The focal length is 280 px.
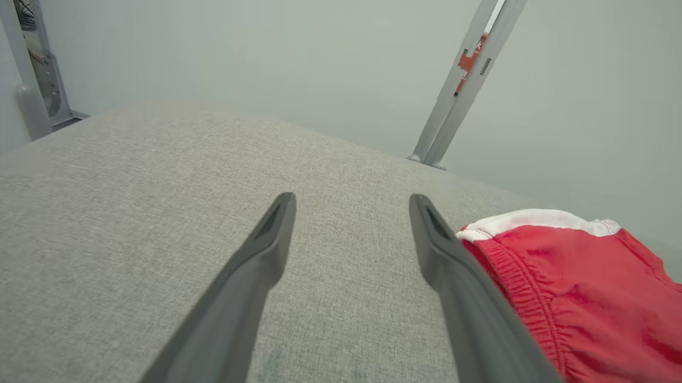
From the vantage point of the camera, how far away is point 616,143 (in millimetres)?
632

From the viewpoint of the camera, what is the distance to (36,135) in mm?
582

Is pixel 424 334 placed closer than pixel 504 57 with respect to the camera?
Yes

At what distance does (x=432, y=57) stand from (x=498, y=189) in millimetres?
345

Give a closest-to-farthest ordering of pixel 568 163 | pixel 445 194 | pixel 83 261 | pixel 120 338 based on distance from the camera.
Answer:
pixel 120 338
pixel 83 261
pixel 445 194
pixel 568 163

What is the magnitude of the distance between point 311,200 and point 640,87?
764 millimetres

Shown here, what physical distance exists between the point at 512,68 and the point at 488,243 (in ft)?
1.825

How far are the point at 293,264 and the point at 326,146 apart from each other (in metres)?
0.202

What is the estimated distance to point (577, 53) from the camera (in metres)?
0.545

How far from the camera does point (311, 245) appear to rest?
0.742 ft

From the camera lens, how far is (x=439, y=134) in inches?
27.19

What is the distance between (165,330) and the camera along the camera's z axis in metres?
0.158

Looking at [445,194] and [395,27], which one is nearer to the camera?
[445,194]

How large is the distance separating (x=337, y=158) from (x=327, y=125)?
0.393 metres

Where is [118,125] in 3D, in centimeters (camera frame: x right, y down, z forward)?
(-25.4, -7.6, 31.3)

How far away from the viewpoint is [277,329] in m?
0.172

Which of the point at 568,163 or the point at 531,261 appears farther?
the point at 568,163

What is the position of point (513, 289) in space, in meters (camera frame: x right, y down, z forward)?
(0.108, 0.062, 0.174)

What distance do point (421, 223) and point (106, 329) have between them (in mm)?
179

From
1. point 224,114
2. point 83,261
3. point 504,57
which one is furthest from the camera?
point 504,57

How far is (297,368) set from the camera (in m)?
0.159

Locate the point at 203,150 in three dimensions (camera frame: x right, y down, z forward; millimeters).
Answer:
(-147, -45, 299)

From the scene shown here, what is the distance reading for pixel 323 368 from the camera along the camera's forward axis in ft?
0.531
